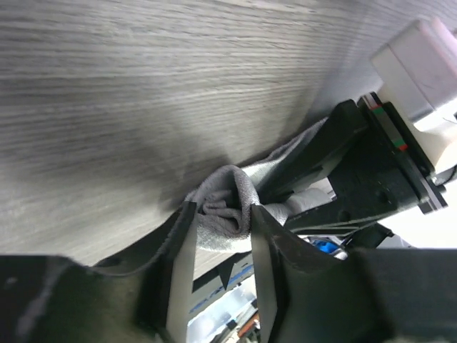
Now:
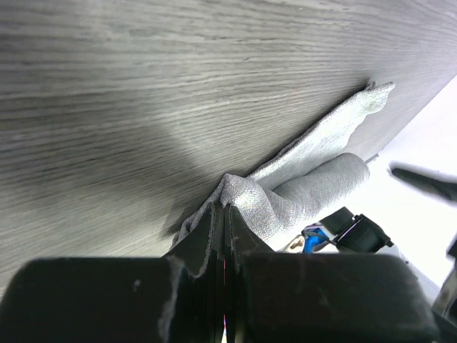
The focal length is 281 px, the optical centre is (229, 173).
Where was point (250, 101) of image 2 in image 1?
[236, 92]
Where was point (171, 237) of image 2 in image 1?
hidden
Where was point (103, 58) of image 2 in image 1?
[112, 49]
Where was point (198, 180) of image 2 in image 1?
[196, 166]
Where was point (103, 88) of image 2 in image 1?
[112, 73]
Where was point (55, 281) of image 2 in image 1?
on the gripper
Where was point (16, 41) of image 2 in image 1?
[52, 34]
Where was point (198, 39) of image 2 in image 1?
[184, 36]
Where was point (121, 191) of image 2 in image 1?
[128, 168]
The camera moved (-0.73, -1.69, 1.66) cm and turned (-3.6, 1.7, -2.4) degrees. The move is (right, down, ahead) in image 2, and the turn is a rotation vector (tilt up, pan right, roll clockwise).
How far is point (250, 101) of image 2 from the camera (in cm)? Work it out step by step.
In image 1: (236, 92)
Lens distortion: small
Corrected for the turn = (236, 92) rotated by (3.6, -1.7, 2.4) degrees = (232, 73)
Shift in y = 73 - 101 = -28 px
Pixels from centre = 73 - 173 = -100 px
Depth = (focal length * move down - pixels from centre * move ahead) / shift = (281 * (-1.69) - (-100) * 1.66) / (-28) = (-474.89 - (-166)) / (-28) = -308.89 / (-28) = 11.0 cm
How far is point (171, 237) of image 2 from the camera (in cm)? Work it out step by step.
In image 1: hidden, so can't triangulate
Estimated depth ~ 16.3 cm
